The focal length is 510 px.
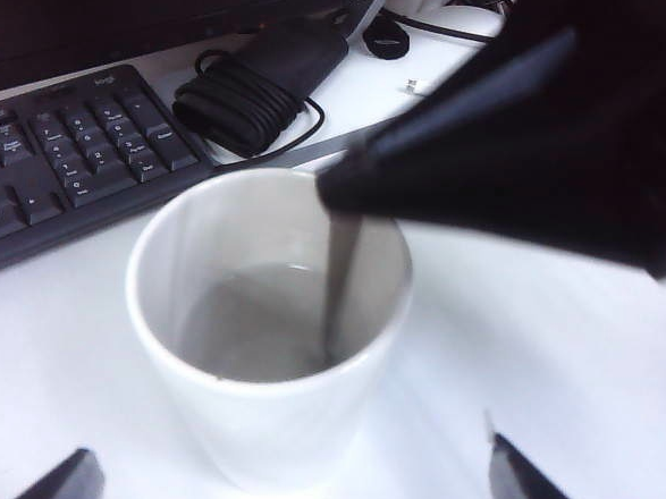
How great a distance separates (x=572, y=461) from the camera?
9.50 inches

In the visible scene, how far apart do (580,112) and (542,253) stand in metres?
0.237

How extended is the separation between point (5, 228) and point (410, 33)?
37.2cm

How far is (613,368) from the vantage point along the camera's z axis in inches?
10.77

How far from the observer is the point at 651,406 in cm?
26.1

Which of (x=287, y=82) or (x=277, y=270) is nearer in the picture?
(x=277, y=270)

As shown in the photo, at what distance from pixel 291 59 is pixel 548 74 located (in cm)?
29.2

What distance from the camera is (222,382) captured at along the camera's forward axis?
12.8 cm

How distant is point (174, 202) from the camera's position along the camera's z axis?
0.162m

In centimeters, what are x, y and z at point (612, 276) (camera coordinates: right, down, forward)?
(17.0, 1.6, 31.4)

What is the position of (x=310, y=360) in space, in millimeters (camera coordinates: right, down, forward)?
(-11, 53, 246)

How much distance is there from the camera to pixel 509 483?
0.084 m

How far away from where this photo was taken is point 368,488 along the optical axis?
0.753ft

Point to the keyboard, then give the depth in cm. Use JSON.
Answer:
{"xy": [59, 149], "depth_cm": 31.6}

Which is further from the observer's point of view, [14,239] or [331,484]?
[14,239]

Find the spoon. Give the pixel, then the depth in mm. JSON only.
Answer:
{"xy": [339, 286], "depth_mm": 202}

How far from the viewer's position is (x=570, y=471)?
9.40 inches

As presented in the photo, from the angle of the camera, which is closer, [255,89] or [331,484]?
[331,484]

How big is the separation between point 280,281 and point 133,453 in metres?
0.106
